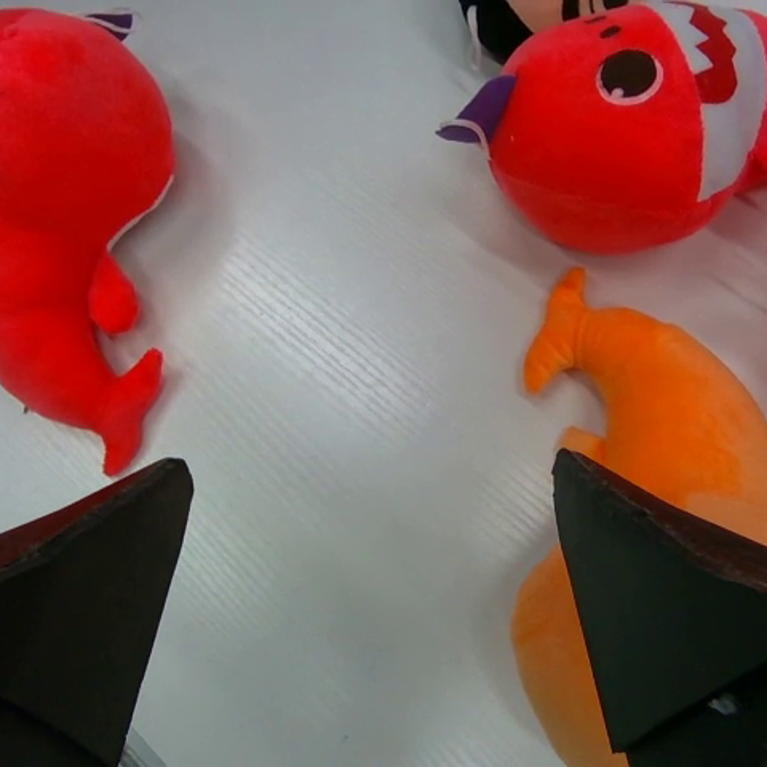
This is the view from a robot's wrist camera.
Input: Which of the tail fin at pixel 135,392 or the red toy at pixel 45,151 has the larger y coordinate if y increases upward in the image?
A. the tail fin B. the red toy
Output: B
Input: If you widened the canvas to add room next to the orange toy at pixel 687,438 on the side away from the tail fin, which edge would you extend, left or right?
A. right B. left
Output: A
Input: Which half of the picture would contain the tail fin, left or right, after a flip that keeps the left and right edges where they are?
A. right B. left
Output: B
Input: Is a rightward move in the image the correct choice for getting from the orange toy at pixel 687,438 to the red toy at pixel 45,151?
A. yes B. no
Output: B
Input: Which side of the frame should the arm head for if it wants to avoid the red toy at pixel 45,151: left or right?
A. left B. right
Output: B
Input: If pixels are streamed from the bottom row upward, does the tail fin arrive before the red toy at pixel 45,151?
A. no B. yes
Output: B
